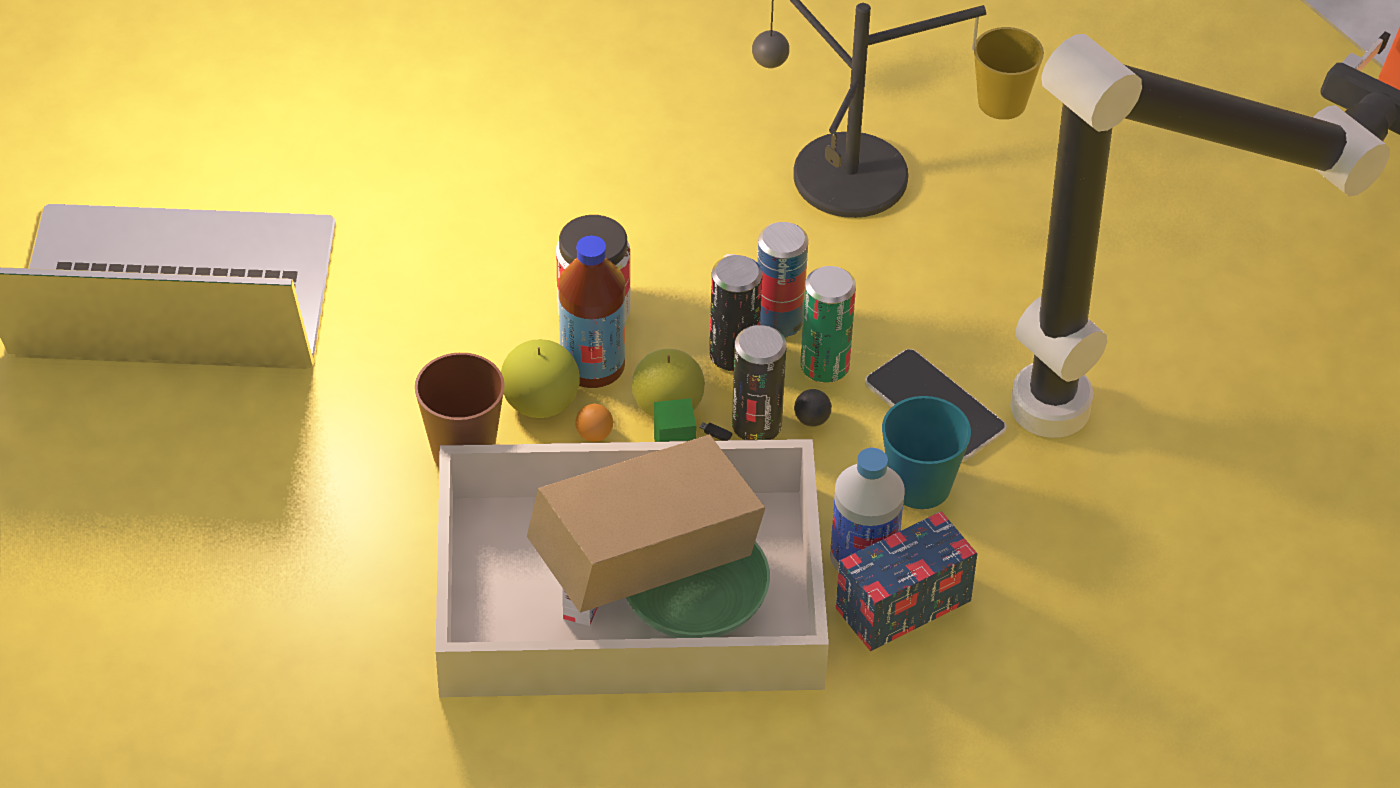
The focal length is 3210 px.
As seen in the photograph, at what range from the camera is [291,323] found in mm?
3321

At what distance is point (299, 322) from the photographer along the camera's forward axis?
130.63 inches

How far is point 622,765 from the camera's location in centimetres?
310.1

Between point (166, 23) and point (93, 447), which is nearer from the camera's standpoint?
point (93, 447)

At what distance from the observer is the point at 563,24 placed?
12.437 feet

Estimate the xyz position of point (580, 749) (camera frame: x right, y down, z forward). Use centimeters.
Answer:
(-11.6, 34.5, 311.2)

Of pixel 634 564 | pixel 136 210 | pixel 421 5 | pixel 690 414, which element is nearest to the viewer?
pixel 634 564

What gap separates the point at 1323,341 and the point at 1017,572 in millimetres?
478

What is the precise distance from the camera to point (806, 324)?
11.068 ft

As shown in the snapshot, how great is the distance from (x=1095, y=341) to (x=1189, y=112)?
309mm

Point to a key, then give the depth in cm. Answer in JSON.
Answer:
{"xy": [832, 154], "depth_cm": 345.6}

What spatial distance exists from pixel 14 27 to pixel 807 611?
124.7 centimetres

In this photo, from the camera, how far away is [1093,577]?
3262 mm

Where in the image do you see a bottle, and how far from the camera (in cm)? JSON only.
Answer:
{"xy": [593, 314], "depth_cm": 333.0}

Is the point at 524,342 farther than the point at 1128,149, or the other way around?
the point at 1128,149

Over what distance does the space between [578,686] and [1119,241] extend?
858mm

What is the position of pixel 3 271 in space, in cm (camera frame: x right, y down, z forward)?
(-70.4, -12.4, 324.0)

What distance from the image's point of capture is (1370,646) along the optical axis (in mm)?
3211

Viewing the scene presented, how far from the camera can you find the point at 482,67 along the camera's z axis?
3.740 meters
